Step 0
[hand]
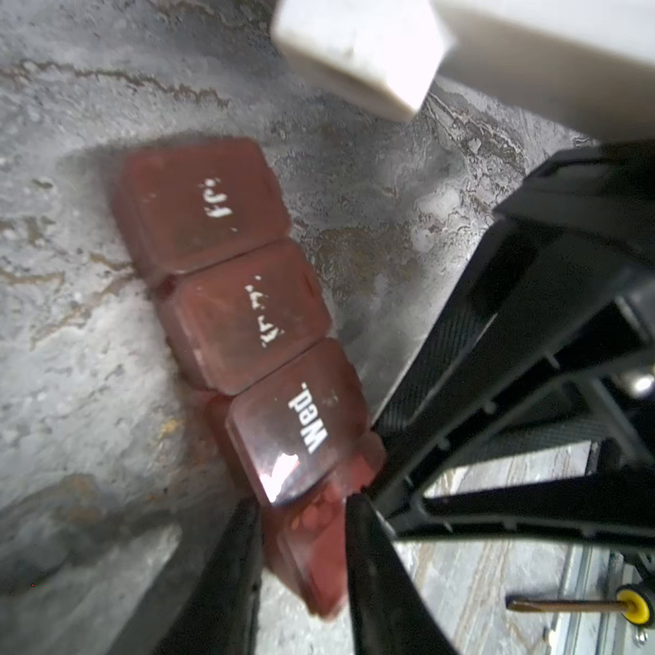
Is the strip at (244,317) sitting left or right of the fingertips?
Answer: left
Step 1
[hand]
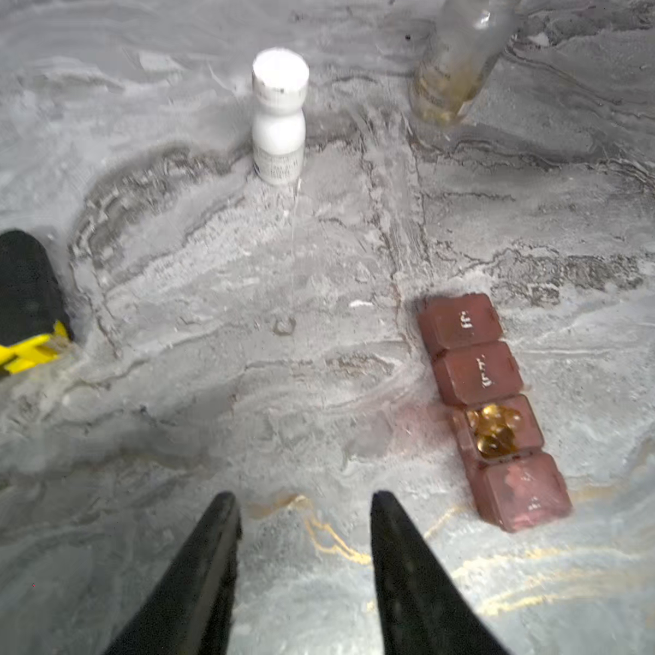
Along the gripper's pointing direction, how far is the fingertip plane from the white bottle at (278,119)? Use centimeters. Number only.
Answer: 17.7
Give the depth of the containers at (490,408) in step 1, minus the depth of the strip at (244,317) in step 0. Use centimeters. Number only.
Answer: 10.7
